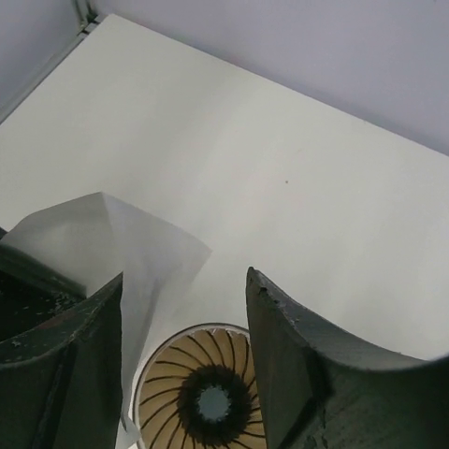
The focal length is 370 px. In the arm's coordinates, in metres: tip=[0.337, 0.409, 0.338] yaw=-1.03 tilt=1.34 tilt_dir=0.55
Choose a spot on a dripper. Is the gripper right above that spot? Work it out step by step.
Dripper: at (206, 398)
Spot straight below the gripper: (196, 345)
Error right in the picture ≈ 0.009 m
Error up in the picture ≈ -0.040 m
Picture right, in the arm's axes = (cos(yaw), sin(yaw)) = (cos(-1.03), sin(-1.03)) = (0.515, -0.857)
Picture up, in the arm's axes = (-sin(yaw), cos(yaw)) = (0.857, 0.515)
Move = error right * picture right + error up * picture up = 0.009 * (0.515, -0.857) + (-0.040) * (0.857, 0.515) = (-0.030, -0.028) m
New position = tip + move = (0.337, 0.409) + (-0.030, -0.028) = (0.307, 0.381) m
Length of the move = sqrt((-0.030)^2 + (-0.028)^2) = 0.041 m
Lined up (within 0.02 m)? 0.041 >= 0.02, so no
